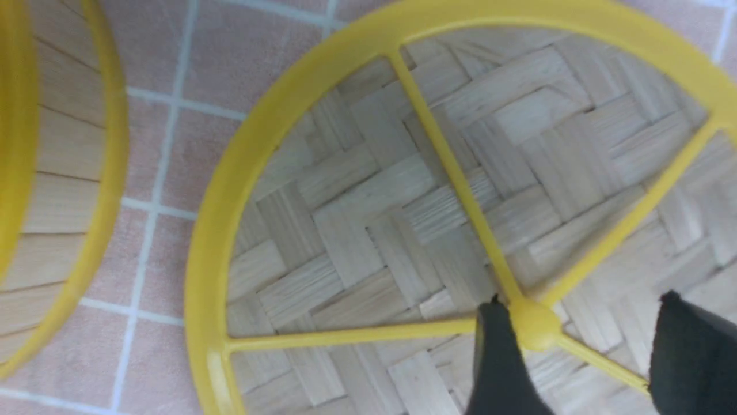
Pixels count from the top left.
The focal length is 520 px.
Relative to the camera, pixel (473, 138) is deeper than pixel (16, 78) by 4.9 centimetres.
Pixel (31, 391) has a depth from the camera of 21.1 centimetres.
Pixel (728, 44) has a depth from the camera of 20.3 centimetres.
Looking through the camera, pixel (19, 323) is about 18.0 centimetres away.
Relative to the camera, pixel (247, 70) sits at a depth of 20.9 centimetres.
